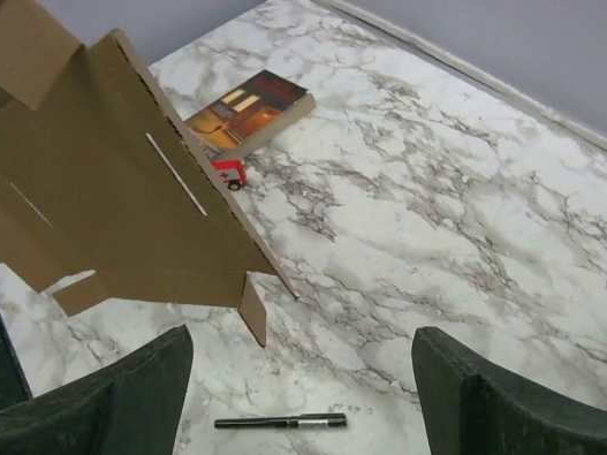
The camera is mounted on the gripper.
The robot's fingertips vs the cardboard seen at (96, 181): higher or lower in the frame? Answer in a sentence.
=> In the frame, the robot's fingertips appear lower than the cardboard seen at (96, 181).
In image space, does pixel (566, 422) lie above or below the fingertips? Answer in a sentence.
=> In the image, pixel (566, 422) is below the fingertips.
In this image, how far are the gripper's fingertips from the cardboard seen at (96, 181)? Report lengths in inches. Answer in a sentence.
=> Right now, the cardboard seen at (96, 181) is 7 in from the gripper tips.
